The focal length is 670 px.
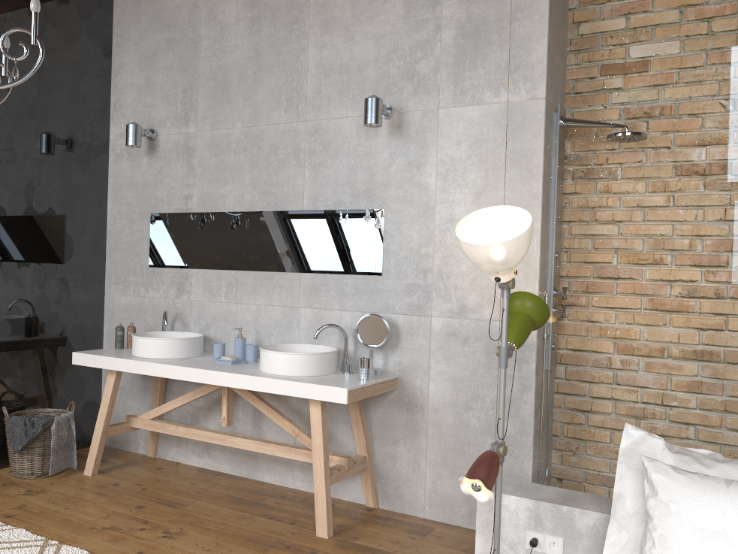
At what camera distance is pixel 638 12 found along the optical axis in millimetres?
2548

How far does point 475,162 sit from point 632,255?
3.89 ft

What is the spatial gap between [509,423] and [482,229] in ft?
2.89

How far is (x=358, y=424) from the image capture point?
375 centimetres

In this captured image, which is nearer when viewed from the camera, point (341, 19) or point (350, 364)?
point (350, 364)

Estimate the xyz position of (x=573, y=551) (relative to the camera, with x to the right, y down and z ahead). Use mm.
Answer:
(750, 1003, 2439)

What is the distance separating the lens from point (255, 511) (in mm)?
3643

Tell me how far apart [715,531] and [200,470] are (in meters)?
3.26

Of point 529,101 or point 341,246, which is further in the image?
point 341,246

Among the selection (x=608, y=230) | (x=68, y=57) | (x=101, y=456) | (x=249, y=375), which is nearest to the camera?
(x=608, y=230)

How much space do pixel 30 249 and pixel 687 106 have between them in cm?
390

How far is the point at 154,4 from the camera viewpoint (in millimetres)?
4657

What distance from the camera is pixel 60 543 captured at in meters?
3.11

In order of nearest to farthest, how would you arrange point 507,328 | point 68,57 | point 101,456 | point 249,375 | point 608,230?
point 507,328 < point 608,230 < point 249,375 < point 101,456 < point 68,57

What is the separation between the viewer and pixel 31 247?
4.35 m

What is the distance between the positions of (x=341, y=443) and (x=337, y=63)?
2.23 meters

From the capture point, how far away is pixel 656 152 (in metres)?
2.51

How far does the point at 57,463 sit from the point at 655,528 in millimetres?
3491

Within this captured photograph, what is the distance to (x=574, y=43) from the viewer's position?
266 centimetres

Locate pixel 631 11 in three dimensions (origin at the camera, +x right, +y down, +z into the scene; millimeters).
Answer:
(1004, -1016, 2561)

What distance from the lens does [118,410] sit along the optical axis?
15.7 feet

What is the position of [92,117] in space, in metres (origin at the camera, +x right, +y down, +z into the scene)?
(-1.97, -1.13, 4.73)

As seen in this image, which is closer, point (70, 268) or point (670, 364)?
point (670, 364)
